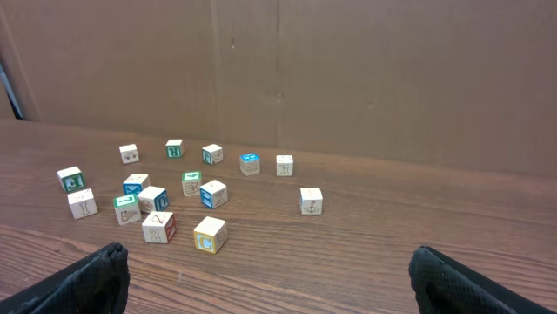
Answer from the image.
Q: Getting the block at (210,231) to the pale wooden cube at (82,203) means moving it which way on screen, right or left?
A: left
Q: Is the block at (210,231) less than 6.1 cm in width?
A: yes
Q: In the image, going from the green-lettered cube at (70,175) to the block at (210,231), is the direction up or down?
A: down
Q: What horizontal direction, left or right, takes the block at (210,231) to the green-lettered cube at (70,175) in this picture?
A: left
